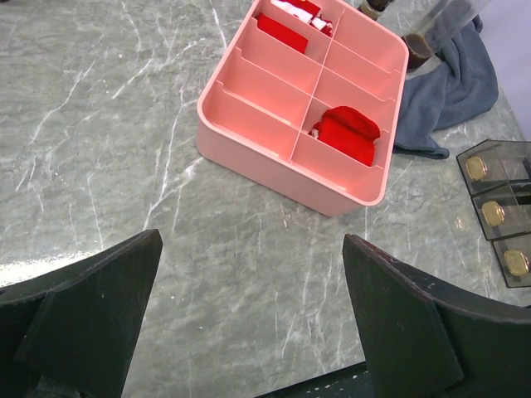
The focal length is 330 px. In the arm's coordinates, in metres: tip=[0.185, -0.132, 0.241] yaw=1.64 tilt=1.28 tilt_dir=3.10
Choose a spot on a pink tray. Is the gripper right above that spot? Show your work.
Pink tray: pixel (268, 91)
Spot straight below the gripper: (181, 290)
Error right in the picture ≈ 0.080 m
Error up in the picture ≈ 0.258 m
Picture right, in the arm's axes = (cos(yaw), sin(yaw)) = (cos(1.64), sin(1.64)) = (-0.069, 0.998)
Picture up, in the arm's axes = (-sin(yaw), cos(yaw)) = (-0.998, -0.069)
Move = error right × picture right + error up × picture up = 0.080 × (-0.069, 0.998) + 0.258 × (-0.998, -0.069) = (-0.263, 0.062) m
Goal = tip + move = (0.185, -0.132) + (-0.263, 0.062) = (-0.078, -0.070) m
Length of the move = √((-0.263)² + 0.062²) = 0.270 m
Lined up (within 0.02 m)? 0.270 ≥ 0.02, so no
